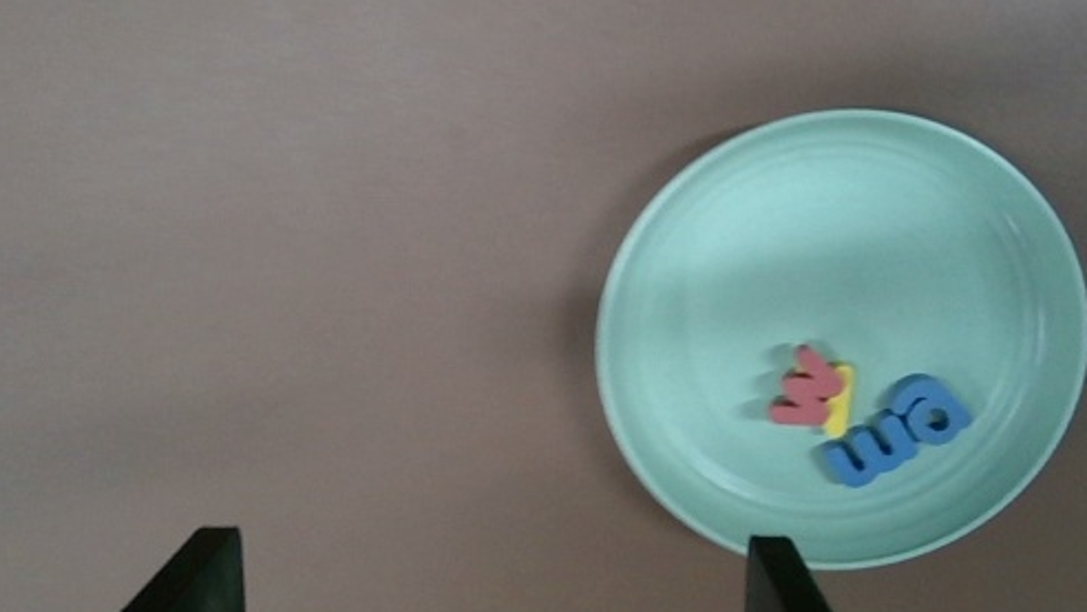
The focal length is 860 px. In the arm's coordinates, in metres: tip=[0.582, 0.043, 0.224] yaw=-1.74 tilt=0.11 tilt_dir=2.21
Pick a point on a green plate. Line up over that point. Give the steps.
Green plate: at (721, 290)
Going straight down, the gripper lands at: (565, 308)
Offset right in the picture ≈ 0.069 m
Offset up in the picture ≈ 0.009 m
Picture right, in the arm's axes = (cos(yaw), sin(yaw)) = (cos(-1.74), sin(-1.74)) = (-0.168, -0.986)
Picture up, in the arm's axes = (-sin(yaw), cos(yaw)) = (0.986, -0.168)
Move = offset right · picture right + offset up · picture up = 0.069 · (-0.168, -0.986) + 0.009 · (0.986, -0.168) = (-0.003, -0.070) m
Target = tip + move = (0.582, 0.043) + (-0.003, -0.070) = (0.579, -0.027) m
Length of the move = √((-0.003)² + (-0.070)²) = 0.070 m
Lined up before the move (within 0.02 m)? 0.070 ≥ 0.02, so no
